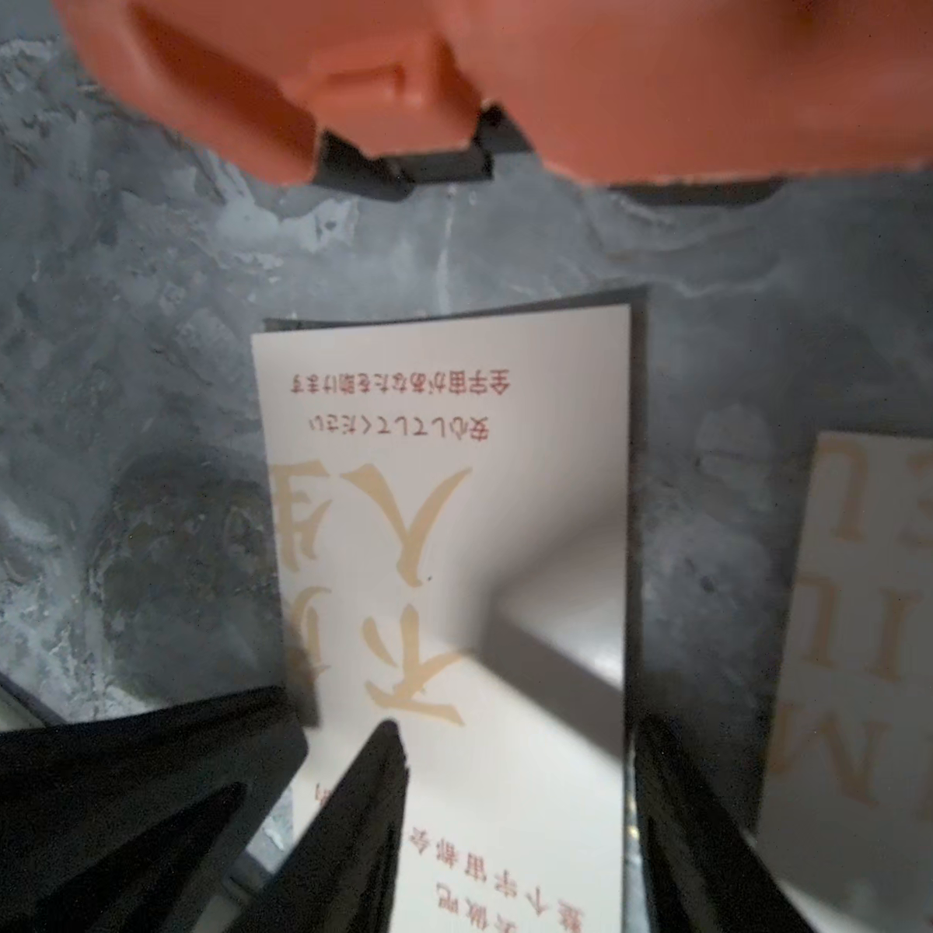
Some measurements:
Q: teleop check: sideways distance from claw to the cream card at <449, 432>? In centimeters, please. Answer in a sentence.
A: The left-right offset of the cream card at <449, 432> with respect to the end effector is 1.6 cm left.
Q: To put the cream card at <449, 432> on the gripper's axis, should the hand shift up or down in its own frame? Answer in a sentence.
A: For pointing at the cream card at <449, 432>, the required vertical shift in gripper coordinates is up.
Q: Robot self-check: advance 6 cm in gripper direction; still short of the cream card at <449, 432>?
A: nope
